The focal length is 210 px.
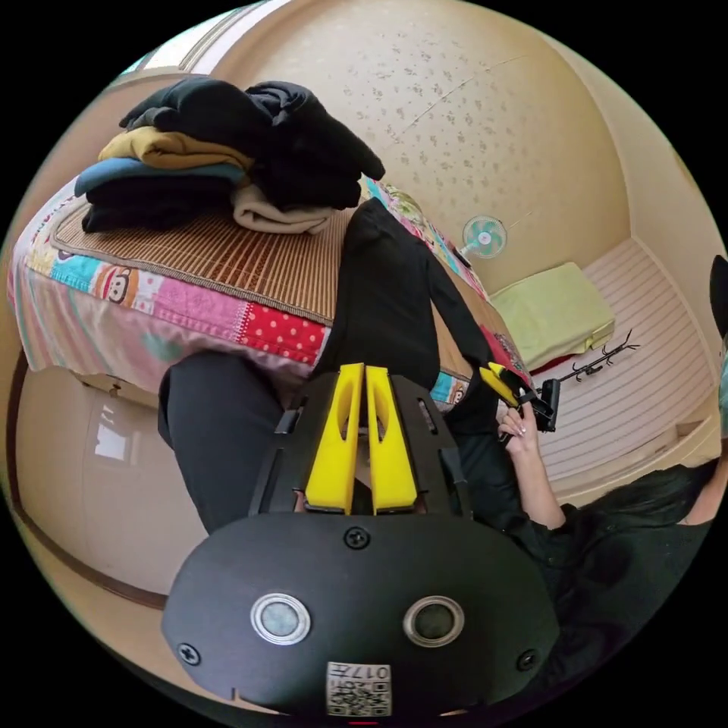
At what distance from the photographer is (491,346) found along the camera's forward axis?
821 mm

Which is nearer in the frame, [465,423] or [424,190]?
[465,423]

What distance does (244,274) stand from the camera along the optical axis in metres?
0.27

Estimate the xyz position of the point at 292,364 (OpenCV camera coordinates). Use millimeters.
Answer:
(-116, -13, 318)

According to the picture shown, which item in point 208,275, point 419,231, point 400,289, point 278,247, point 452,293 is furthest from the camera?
point 419,231

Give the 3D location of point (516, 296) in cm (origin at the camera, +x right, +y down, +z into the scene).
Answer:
(170.9, -87.9, 201.5)

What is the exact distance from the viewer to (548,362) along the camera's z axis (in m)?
2.01

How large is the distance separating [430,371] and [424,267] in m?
0.47

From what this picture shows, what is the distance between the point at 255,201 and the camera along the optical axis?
276 mm

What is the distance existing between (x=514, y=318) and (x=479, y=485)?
7.365 feet

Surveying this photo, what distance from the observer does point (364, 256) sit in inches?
19.28

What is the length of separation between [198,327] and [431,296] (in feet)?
2.19

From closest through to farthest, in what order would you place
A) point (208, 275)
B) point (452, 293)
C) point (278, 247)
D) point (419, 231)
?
1. point (208, 275)
2. point (278, 247)
3. point (452, 293)
4. point (419, 231)

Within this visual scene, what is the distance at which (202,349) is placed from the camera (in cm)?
25.5

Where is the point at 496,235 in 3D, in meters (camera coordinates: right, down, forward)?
(1.035, -1.101, 1.319)

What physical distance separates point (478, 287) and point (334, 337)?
155.1cm

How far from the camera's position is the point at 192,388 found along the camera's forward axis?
21.9cm

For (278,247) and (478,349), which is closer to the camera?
(278,247)

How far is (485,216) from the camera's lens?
1282 mm

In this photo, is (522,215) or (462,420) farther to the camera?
(522,215)

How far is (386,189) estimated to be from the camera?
1.19 metres

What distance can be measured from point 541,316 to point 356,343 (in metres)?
2.44

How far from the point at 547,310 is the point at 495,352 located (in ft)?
5.84
